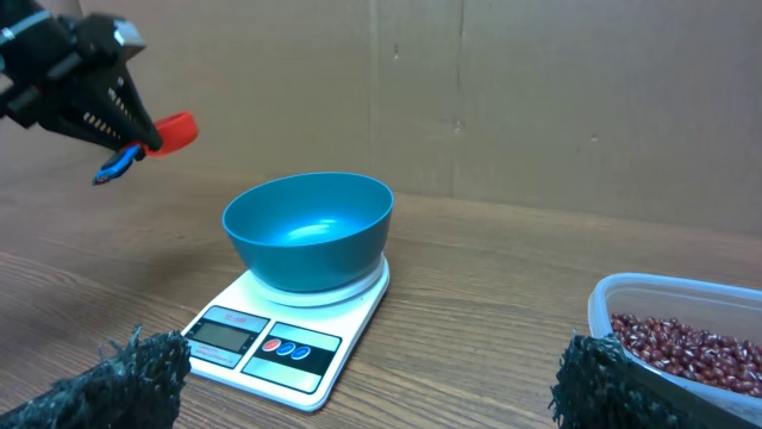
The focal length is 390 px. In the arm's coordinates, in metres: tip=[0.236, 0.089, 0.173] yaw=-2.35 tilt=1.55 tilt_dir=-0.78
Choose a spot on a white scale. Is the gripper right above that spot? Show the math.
White scale: at (274, 337)
Spot straight below the gripper: below the picture
Error right in the picture ≈ -0.096 m
Error up in the picture ≈ 0.183 m
Picture right, in the arm's axes = (cos(yaw), sin(yaw)) = (cos(-2.35), sin(-2.35)) = (-0.703, -0.711)
Picture up, in the arm's axes = (-sin(yaw), cos(yaw)) = (0.711, -0.703)
Move = error right × picture right + error up × picture up = -0.096 × (-0.703, -0.711) + 0.183 × (0.711, -0.703) = (0.198, -0.060) m
New position = tip + move = (0.236, 0.089) + (0.198, -0.060) = (0.434, 0.029) m
Length of the move = √(0.198² + (-0.060)²) = 0.207 m
Lined up (within 0.02 m)? 0.207 ≥ 0.02, so no
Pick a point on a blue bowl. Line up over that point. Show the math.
Blue bowl: at (305, 222)
Spot straight below the gripper: below the picture
Error right in the picture ≈ -0.093 m
Error up in the picture ≈ 0.342 m
Picture right, in the arm's axes = (cos(yaw), sin(yaw)) = (cos(-2.35), sin(-2.35)) = (-0.703, -0.711)
Picture up, in the arm's axes = (-sin(yaw), cos(yaw)) = (0.711, -0.703)
Move = error right × picture right + error up × picture up = -0.093 × (-0.703, -0.711) + 0.342 × (0.711, -0.703) = (0.309, -0.174) m
New position = tip + move = (0.236, 0.089) + (0.309, -0.174) = (0.545, -0.085) m
Length of the move = √(0.309² + (-0.174)²) = 0.355 m
Lined up before moving (within 0.02 m)? 0.355 ≥ 0.02, so no
